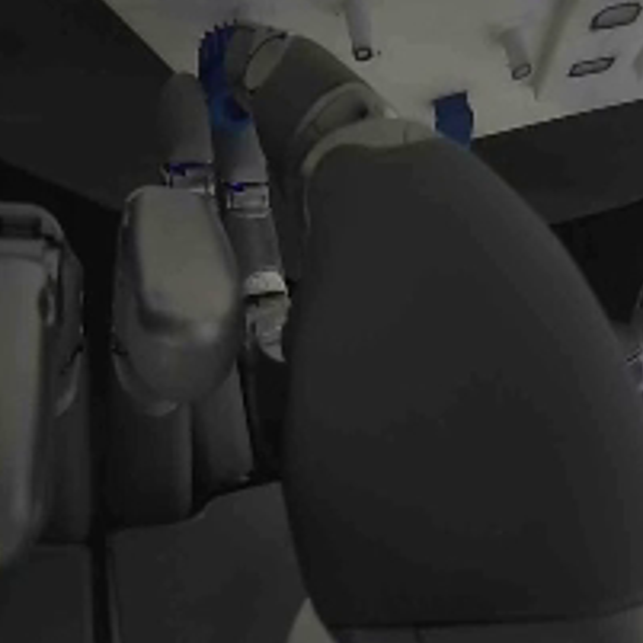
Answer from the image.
What's the z-distance of pixel column 596, row 11 from the camera?
[a] 22.7 cm
[b] 39.1 cm
[c] 7.7 cm
[d] 13.2 cm

d

If you stretched a string from pixel column 619, row 49 straight to pixel column 123, row 36, how long would it be?
[a] 51.5 cm
[b] 33.7 cm
[c] 78.7 cm
[d] 22.0 cm

d

By what amount is pixel column 631, row 247 deeper than pixel column 123, row 36?
[a] 12.7 cm
[b] 52.9 cm
[c] 25.9 cm
[d] 108.1 cm

d

Estimate the camera's range to pixel column 39, row 116.
[a] 16.1 cm
[b] 23.6 cm

a

